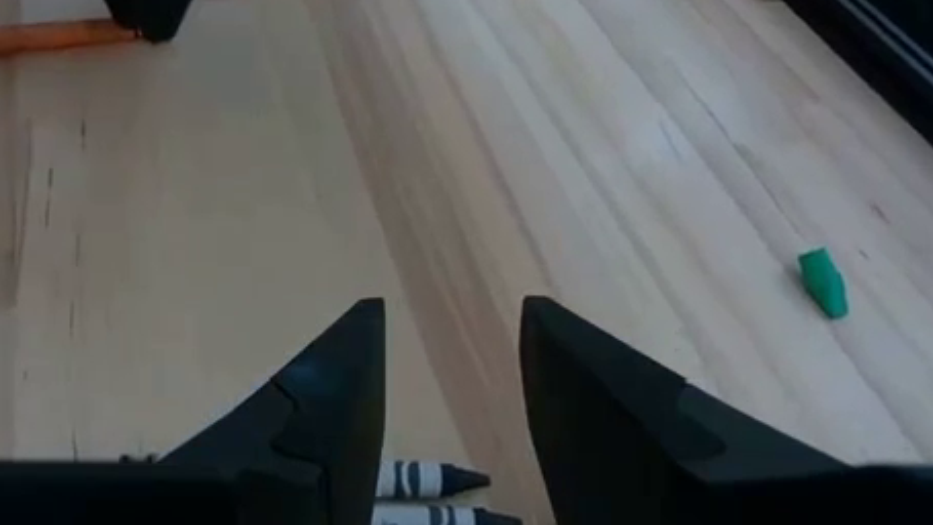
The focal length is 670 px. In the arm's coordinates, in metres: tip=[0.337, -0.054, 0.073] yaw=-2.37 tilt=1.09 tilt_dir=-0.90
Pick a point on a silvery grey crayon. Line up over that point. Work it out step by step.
Silvery grey crayon: pixel (411, 478)
Spot straight below the gripper: (373, 491)
Error right in the picture ~ 0.008 m
Error up in the picture ~ 0.002 m
Picture right, in the arm's axes = (cos(yaw), sin(yaw)) = (cos(-2.37), sin(-2.37)) = (-0.717, -0.697)
Picture up, in the arm's axes = (-sin(yaw), cos(yaw)) = (0.697, -0.717)
Move = error right * picture right + error up * picture up = 0.008 * (-0.717, -0.697) + 0.002 * (0.697, -0.717) = (-0.004, -0.007) m
Goal = tip + move = (0.337, -0.054) + (-0.004, -0.007) = (0.333, -0.061) m
Distance to move = sqrt((-0.004)**2 + (-0.007)**2) = 0.008 m
Lined up already (within 0.02 m)? 0.008 < 0.02, so yes
